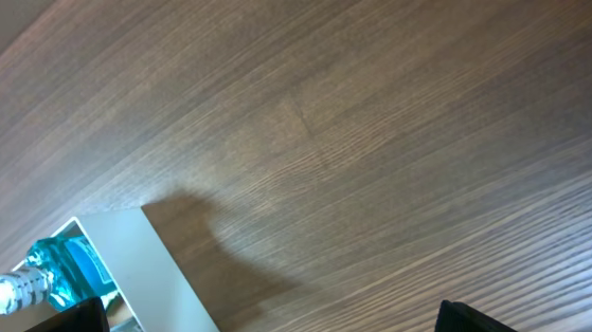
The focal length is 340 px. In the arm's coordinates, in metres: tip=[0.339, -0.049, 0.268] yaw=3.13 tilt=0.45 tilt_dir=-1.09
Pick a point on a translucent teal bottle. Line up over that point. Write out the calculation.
Translucent teal bottle: pixel (64, 275)
Going straight down, the gripper lands at: (340, 214)
Offset right in the image ≈ -0.234 m
Offset up in the image ≈ -0.051 m
Image right, in the arm's axes = (cos(yaw), sin(yaw)) = (cos(3.13), sin(3.13)) = (-1.000, 0.012)
Image up, in the arm's axes = (-sin(yaw), cos(yaw)) = (-0.012, -1.000)
Move = offset right × image right + offset up × image up = -0.234 × (-1.000, 0.012) + (-0.051) × (-0.012, -1.000) = (0.235, 0.048) m
Target = tip + move = (0.339, -0.049) + (0.235, 0.048) = (0.574, -0.001) m
Length of the move = √(0.235² + 0.048²) = 0.240 m
Lined up to begin with (within 0.02 m)? 0.240 ≥ 0.02, so no
